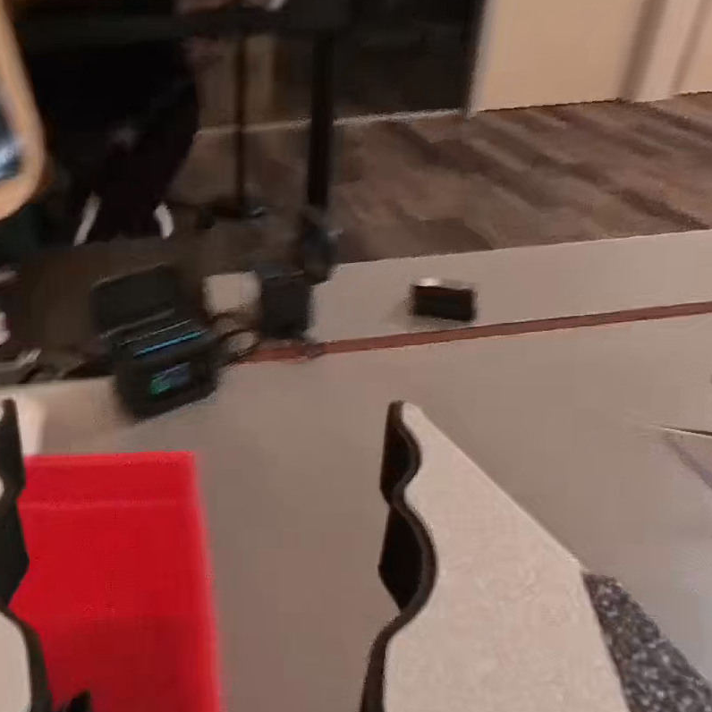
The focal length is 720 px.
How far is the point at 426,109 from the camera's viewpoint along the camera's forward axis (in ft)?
14.481

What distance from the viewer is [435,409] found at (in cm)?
56.7

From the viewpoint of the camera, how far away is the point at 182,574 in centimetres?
33.9

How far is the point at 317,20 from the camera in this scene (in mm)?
1768

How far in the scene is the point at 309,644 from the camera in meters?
0.358

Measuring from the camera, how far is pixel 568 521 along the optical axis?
0.469 meters
